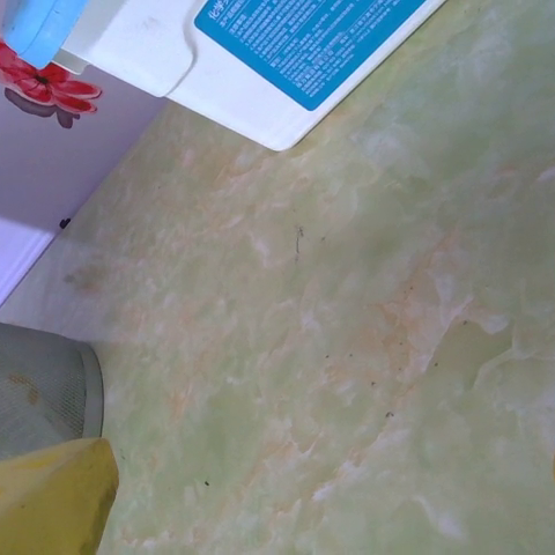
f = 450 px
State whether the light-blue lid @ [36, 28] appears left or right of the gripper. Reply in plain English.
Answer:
From the hand's current position, the light-blue lid @ [36, 28] is to the left.
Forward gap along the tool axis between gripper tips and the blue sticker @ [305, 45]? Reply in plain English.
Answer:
Ignoring sideways offset, the blue sticker @ [305, 45] is ahead of the fingertips along the gripper's pointing direction by 23.5 cm.
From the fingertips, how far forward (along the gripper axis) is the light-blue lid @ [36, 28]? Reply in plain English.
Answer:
Looking down the gripper's axis, the fingertips are behind the light-blue lid @ [36, 28] by 16.7 cm.
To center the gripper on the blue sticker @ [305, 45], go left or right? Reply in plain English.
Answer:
The blue sticker @ [305, 45] lies to the gripper's left.
